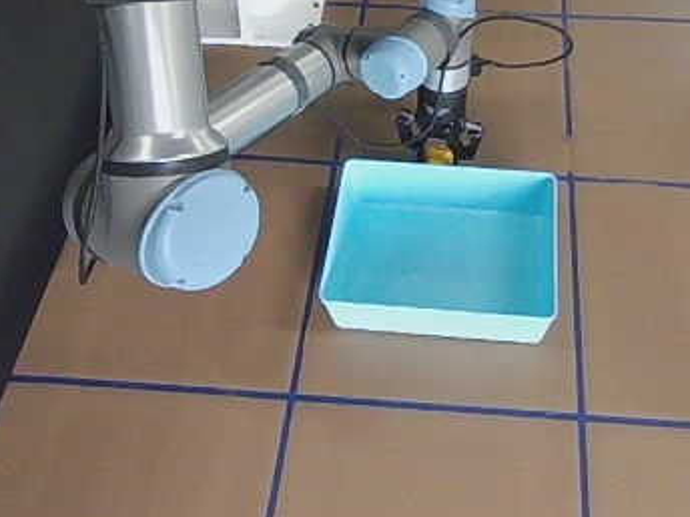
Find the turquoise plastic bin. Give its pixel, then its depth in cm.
(452, 251), 114.9 cm
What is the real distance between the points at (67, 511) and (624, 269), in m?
0.84
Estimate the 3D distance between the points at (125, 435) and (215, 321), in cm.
19.0
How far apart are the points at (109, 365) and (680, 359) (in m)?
0.81
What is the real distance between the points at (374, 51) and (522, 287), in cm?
42.7
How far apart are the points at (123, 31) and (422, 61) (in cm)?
40.1
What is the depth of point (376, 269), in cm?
113.2
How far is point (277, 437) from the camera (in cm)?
99.0
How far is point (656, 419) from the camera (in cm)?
100.4
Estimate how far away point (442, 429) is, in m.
1.00
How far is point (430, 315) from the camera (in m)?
1.01
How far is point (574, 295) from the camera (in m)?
1.12
